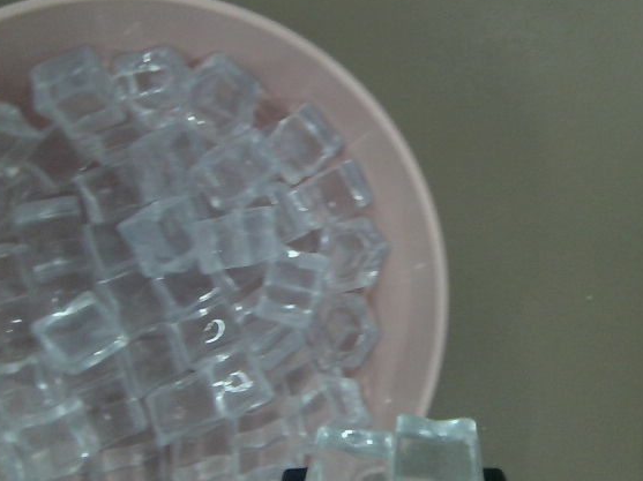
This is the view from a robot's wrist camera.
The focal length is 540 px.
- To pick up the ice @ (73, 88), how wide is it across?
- 2.8 centimeters
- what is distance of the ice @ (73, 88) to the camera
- 19.0 centimeters
